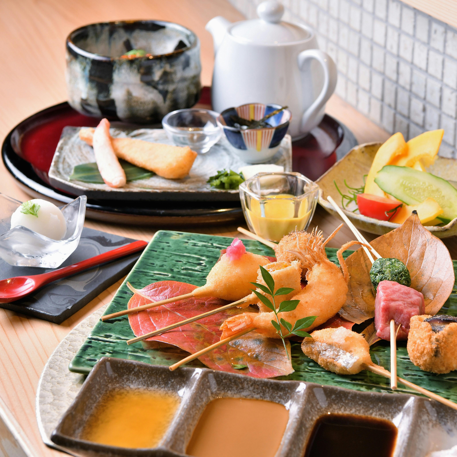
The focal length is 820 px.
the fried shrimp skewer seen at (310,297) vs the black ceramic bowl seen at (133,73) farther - the black ceramic bowl
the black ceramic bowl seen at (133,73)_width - 12.3 centimetres
